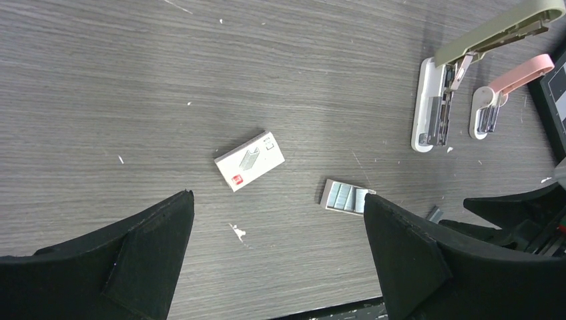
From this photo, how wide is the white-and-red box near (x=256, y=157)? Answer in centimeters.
3.1
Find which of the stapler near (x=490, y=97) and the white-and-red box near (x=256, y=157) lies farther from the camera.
stapler
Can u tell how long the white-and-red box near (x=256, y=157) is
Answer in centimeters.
5.4
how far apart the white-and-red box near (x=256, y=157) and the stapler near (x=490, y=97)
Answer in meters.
0.294
